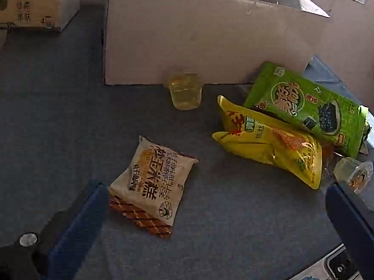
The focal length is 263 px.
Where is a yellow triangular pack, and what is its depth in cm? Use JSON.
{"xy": [272, 143], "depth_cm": 24.5}
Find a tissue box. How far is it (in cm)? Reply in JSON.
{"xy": [33, 0], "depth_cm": 28.8}
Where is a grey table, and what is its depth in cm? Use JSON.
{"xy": [54, 119], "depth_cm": 22.4}
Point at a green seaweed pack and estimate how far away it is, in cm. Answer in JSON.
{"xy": [304, 106], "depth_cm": 29.7}
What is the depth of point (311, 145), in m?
0.259
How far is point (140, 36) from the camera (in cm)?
25.7
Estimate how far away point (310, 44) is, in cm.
34.9
